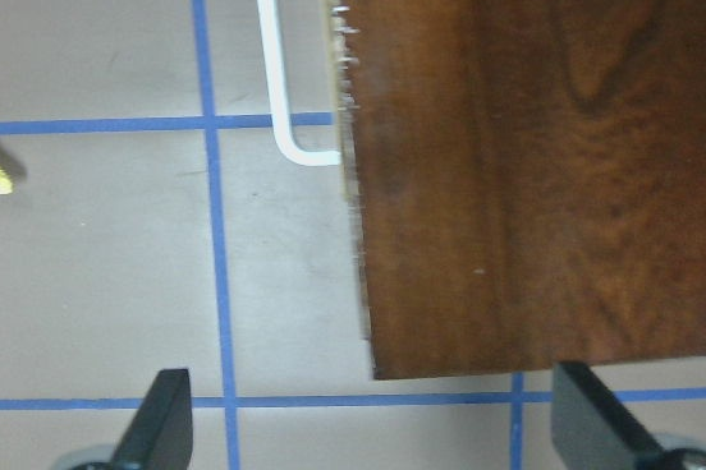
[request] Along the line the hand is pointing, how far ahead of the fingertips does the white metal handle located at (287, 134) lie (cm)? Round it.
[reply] That'd be 31 cm.
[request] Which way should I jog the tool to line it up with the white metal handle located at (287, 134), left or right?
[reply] I'd say left.
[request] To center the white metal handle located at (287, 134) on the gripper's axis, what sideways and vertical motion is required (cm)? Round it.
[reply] Shift 4 cm to the left and 5 cm up.
